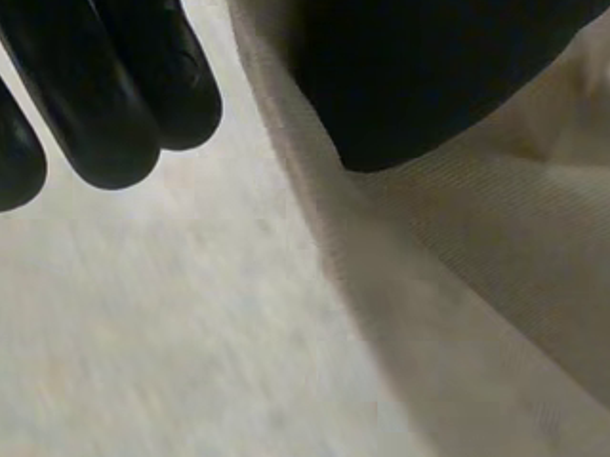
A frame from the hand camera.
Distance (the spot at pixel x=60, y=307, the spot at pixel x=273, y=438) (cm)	19
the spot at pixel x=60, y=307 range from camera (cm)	56
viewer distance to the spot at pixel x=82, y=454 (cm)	52
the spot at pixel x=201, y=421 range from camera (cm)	54
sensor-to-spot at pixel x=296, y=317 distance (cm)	58
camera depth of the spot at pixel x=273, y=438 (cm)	54
